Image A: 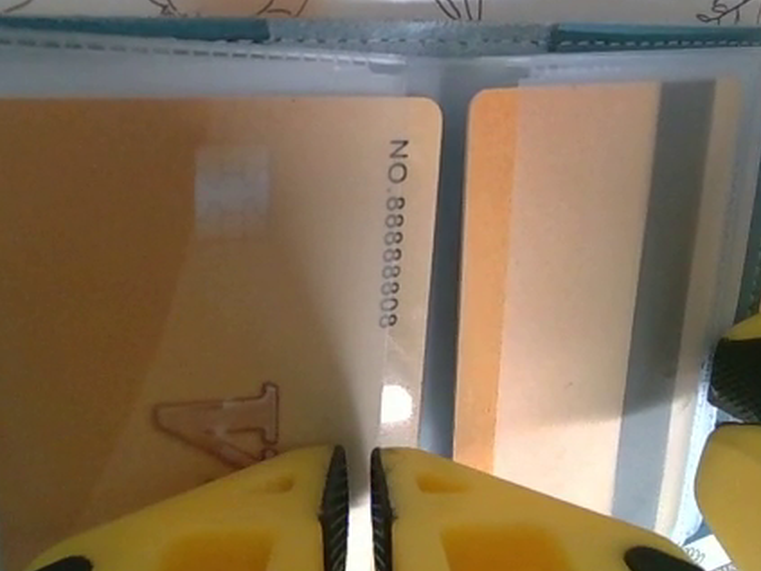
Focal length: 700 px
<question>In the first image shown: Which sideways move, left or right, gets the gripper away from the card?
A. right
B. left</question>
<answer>A</answer>
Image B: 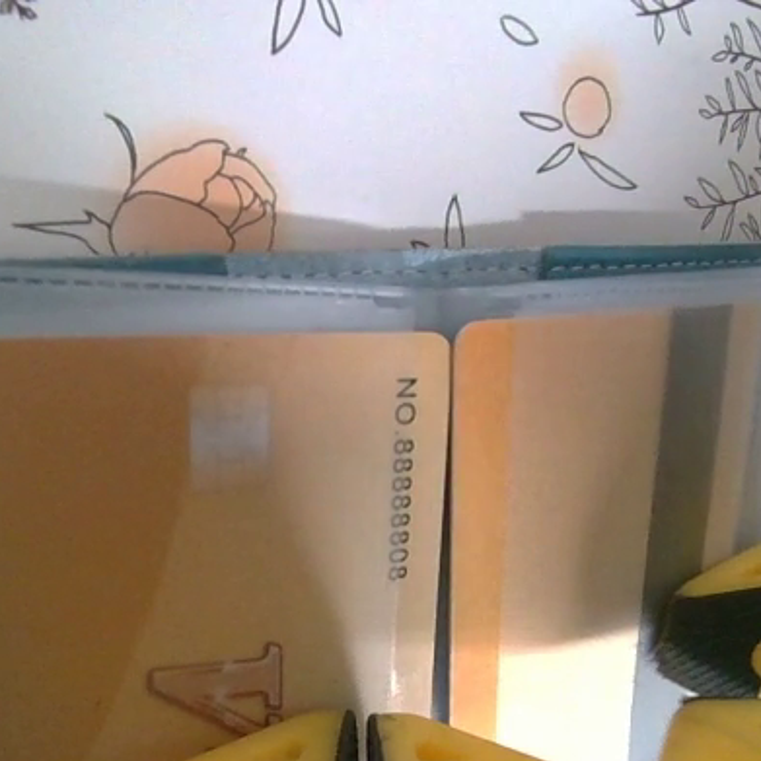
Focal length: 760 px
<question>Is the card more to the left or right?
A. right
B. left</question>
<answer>B</answer>
